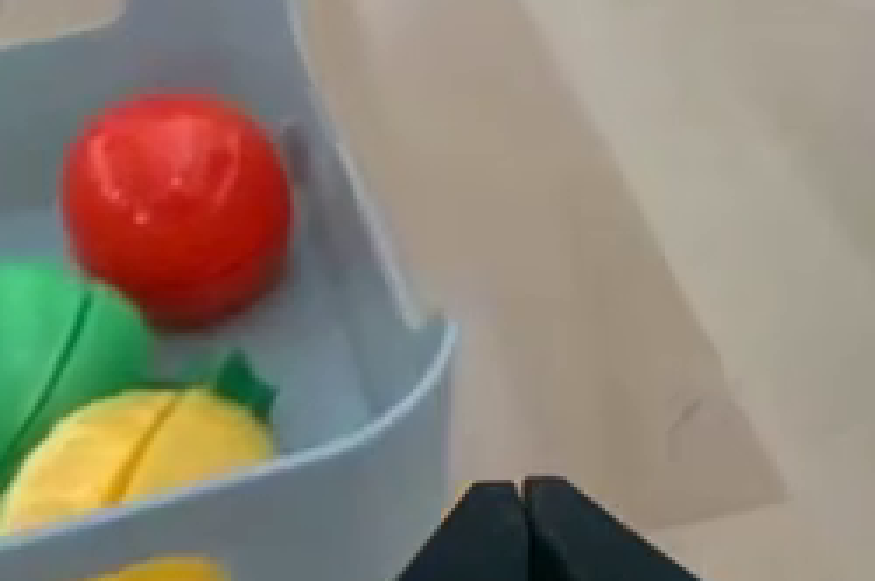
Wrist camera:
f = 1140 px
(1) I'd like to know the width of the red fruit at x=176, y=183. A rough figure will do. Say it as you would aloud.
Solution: Five centimetres
